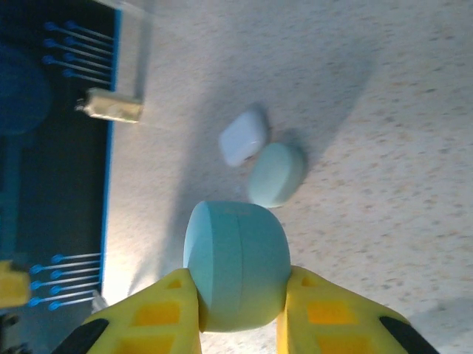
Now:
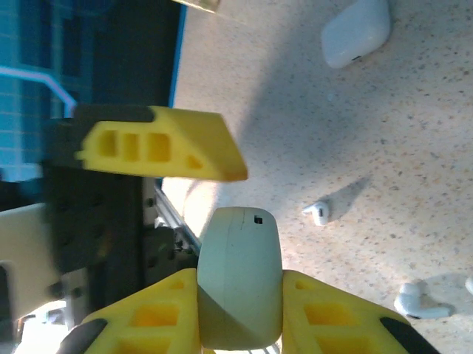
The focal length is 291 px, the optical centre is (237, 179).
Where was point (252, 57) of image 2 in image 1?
[171, 159]
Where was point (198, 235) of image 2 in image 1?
hidden
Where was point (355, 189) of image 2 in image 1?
hidden
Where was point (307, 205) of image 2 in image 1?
hidden
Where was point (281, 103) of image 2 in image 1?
[200, 198]
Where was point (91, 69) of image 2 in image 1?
[17, 183]
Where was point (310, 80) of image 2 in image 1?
[219, 177]
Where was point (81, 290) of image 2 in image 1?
out of view
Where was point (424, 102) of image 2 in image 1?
[303, 189]
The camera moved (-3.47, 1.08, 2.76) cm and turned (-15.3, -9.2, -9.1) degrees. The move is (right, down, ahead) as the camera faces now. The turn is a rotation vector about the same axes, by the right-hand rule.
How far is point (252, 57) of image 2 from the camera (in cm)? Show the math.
In image 1: (171, 159)
Lens distortion: small
With the camera's turn undone = (171, 159) rotated by (15.3, 9.2, 9.1) degrees = (227, 72)
Disparity in x = 227 - 252 = -25 px
Pixels from centre = 227 - 237 = -10 px
Depth = (focal length * move right - pixels from centre * move ahead) / disparity = (291 * (-3.47) - (-10) * 2.76) / (-25) = (-1009.77 - (-27.6)) / (-25) = -982.17 / (-25) = 39.3 cm
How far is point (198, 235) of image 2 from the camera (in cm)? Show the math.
In image 1: hidden, so can't triangulate
Depth: about 53.1 cm
